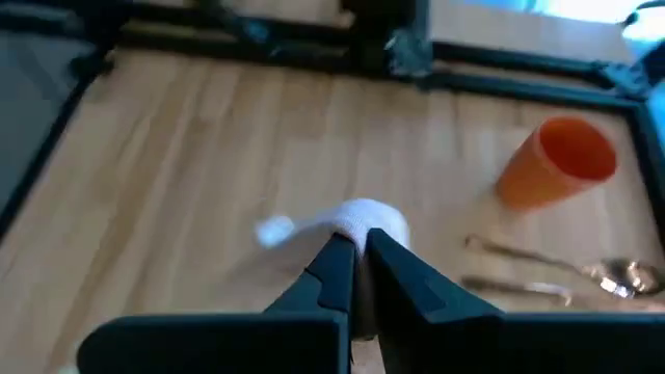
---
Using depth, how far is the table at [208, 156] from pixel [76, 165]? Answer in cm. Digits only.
14.6
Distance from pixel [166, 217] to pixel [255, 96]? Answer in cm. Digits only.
18.1
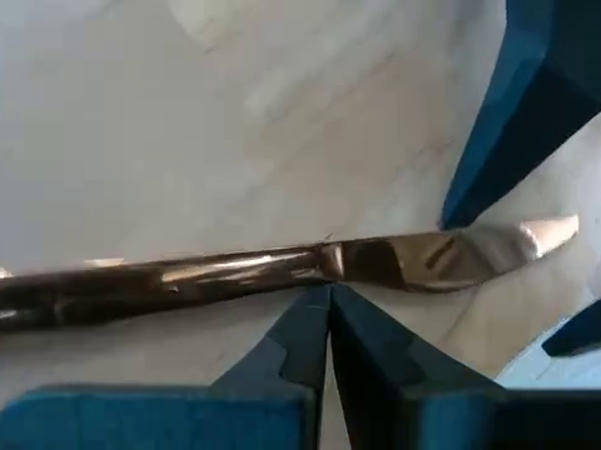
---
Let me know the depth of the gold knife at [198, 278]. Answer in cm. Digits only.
10.5
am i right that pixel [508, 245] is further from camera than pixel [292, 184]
yep
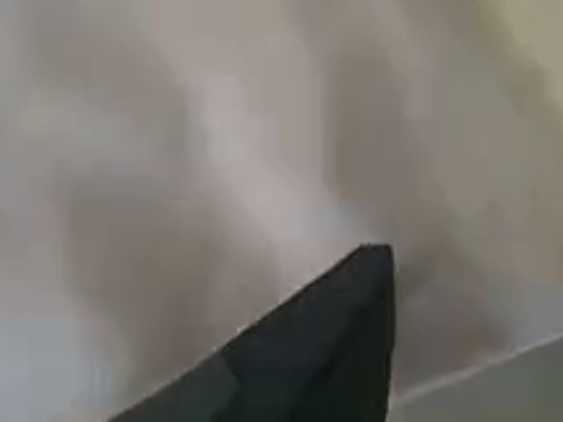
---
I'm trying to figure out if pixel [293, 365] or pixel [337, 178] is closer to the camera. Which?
pixel [293, 365]
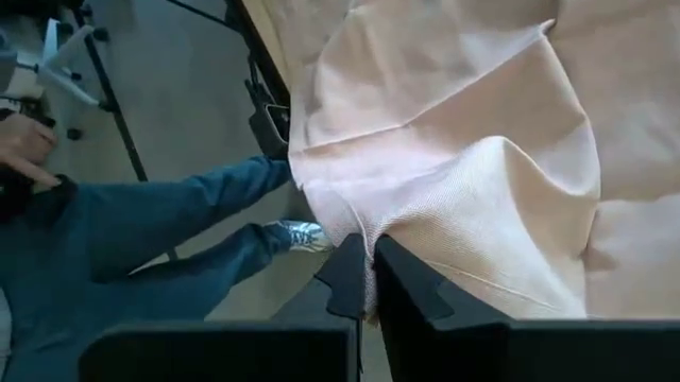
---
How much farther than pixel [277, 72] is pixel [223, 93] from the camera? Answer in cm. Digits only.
124.4
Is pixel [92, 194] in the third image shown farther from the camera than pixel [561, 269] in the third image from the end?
nope
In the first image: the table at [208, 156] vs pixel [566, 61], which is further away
pixel [566, 61]
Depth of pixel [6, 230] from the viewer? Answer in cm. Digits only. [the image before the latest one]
11.3
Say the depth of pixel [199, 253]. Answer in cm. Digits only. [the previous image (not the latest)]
11.4
